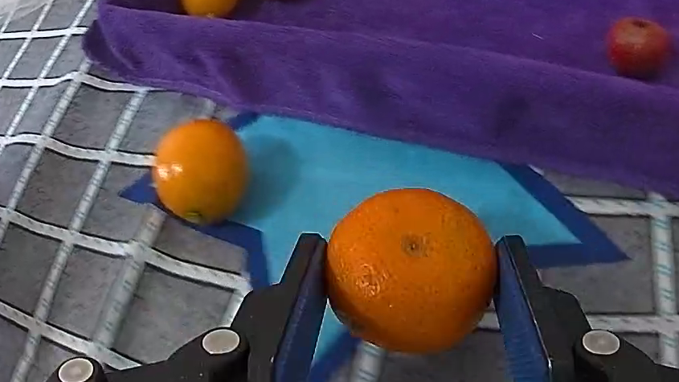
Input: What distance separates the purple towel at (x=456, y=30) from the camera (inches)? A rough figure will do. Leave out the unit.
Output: 8
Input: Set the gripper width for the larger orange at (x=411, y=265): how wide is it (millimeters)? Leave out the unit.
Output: 37
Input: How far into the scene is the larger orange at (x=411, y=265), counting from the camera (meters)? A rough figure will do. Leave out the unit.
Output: 0.10
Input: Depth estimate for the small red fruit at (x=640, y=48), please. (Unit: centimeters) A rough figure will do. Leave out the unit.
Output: 16
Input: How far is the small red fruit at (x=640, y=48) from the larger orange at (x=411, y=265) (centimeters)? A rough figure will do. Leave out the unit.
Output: 12
